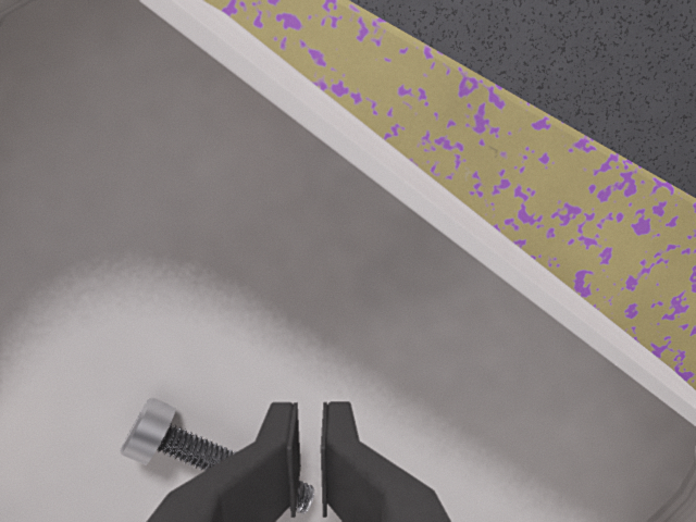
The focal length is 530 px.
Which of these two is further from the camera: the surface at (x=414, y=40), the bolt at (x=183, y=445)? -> The bolt at (x=183, y=445)
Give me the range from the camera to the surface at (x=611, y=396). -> 18.3 cm
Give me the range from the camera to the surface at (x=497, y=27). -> 93.0 cm
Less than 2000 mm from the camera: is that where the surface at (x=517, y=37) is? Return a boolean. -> True
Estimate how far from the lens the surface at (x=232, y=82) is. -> 13.9 cm
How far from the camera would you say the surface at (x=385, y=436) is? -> 18.5 cm
